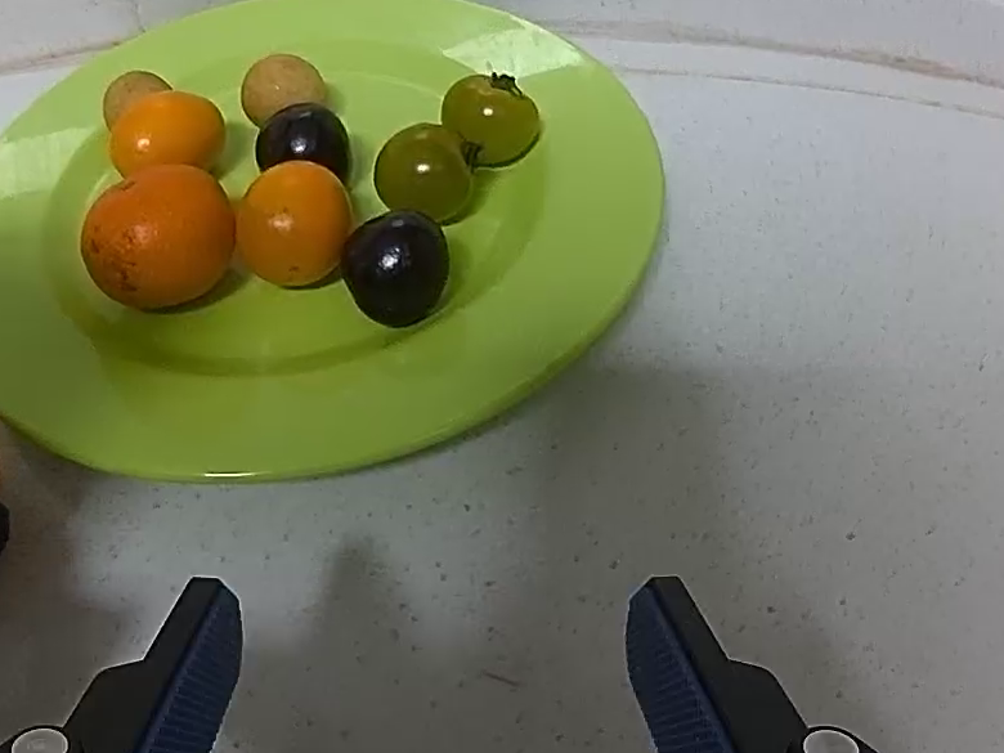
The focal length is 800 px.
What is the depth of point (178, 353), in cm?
19.5
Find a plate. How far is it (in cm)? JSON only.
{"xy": [261, 379], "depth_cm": 18.4}
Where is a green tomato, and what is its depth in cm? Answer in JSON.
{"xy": [489, 111], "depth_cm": 22.0}
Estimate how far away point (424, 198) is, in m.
0.21
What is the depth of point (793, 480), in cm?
17.4
